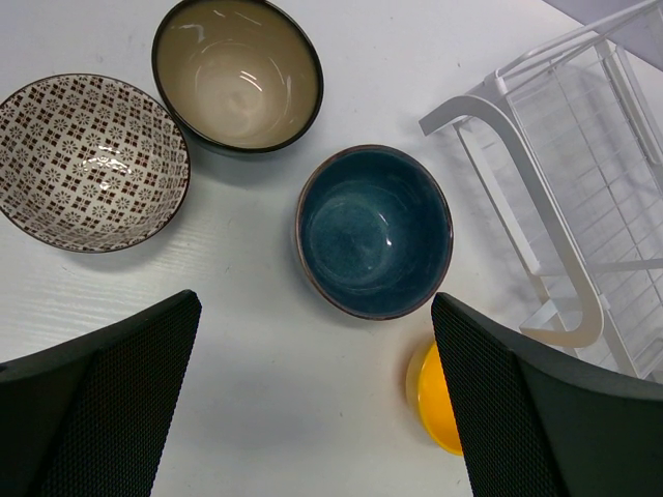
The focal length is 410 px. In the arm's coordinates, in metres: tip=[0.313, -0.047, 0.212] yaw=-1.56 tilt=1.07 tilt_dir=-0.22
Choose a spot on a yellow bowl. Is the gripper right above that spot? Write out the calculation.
Yellow bowl: at (429, 367)
Going straight down, the gripper lands at: (229, 304)
Error right in the picture ≈ 0.176 m
Error up in the picture ≈ -0.053 m
Picture right, in the arm's axes = (cos(yaw), sin(yaw)) = (cos(-1.56), sin(-1.56)) = (0.011, -1.000)
Picture up, in the arm's axes = (-sin(yaw), cos(yaw)) = (1.000, 0.011)
Move = error right × picture right + error up × picture up = 0.176 × (0.011, -1.000) + (-0.053) × (1.000, 0.011) = (-0.051, -0.177) m
New position = tip + move = (0.313, -0.047) + (-0.051, -0.177) = (0.262, -0.224) m
Distance to move = √((-0.051)² + (-0.177)²) = 0.184 m
Lined up (within 0.02 m)? 0.184 ≥ 0.02, so no
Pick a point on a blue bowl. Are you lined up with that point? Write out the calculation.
Blue bowl: at (374, 230)
Going straight down, the gripper lands at: (229, 304)
Error right in the picture ≈ 0.130 m
Error up in the picture ≈ 0.072 m
Picture right, in the arm's axes = (cos(yaw), sin(yaw)) = (cos(-1.56), sin(-1.56)) = (0.011, -1.000)
Picture up, in the arm's axes = (-sin(yaw), cos(yaw)) = (1.000, 0.011)
Move = error right × picture right + error up × picture up = 0.130 × (0.011, -1.000) + 0.072 × (1.000, 0.011) = (0.073, -0.129) m
New position = tip + move = (0.313, -0.047) + (0.073, -0.129) = (0.386, -0.176) m
Distance to move = √(0.073² + (-0.129)²) = 0.148 m
Lined up (within 0.02 m)? 0.148 ≥ 0.02, so no
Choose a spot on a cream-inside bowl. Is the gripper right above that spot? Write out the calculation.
Cream-inside bowl: at (238, 71)
Going straight down, the gripper lands at: (229, 304)
Error right in the picture ≈ -0.006 m (as if seen from straight overhead; perspective puts the point's pixel right of the landing spot)
Error up in the picture ≈ 0.193 m
Picture right, in the arm's axes = (cos(yaw), sin(yaw)) = (cos(-1.56), sin(-1.56)) = (0.011, -1.000)
Picture up, in the arm's axes = (-sin(yaw), cos(yaw)) = (1.000, 0.011)
Move = error right × picture right + error up × picture up = -0.006 × (0.011, -1.000) + 0.193 × (1.000, 0.011) = (0.193, 0.008) m
New position = tip + move = (0.313, -0.047) + (0.193, 0.008) = (0.506, -0.039) m
Distance to move = √(0.193² + 0.008²) = 0.193 m
Lined up (within 0.02 m)? 0.193 ≥ 0.02, so no
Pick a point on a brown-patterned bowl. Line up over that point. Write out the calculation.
Brown-patterned bowl: at (95, 166)
Going straight down, the gripper lands at: (229, 304)
Error right in the picture ≈ -0.105 m
Error up in the picture ≈ 0.100 m
Picture right, in the arm's axes = (cos(yaw), sin(yaw)) = (cos(-1.56), sin(-1.56)) = (0.011, -1.000)
Picture up, in the arm's axes = (-sin(yaw), cos(yaw)) = (1.000, 0.011)
Move = error right × picture right + error up × picture up = -0.105 × (0.011, -1.000) + 0.100 × (1.000, 0.011) = (0.099, 0.106) m
New position = tip + move = (0.313, -0.047) + (0.099, 0.106) = (0.412, 0.059) m
Distance to move = √(0.099² + 0.106²) = 0.145 m
Lined up before the move (within 0.02 m)? 0.145 ≥ 0.02, so no
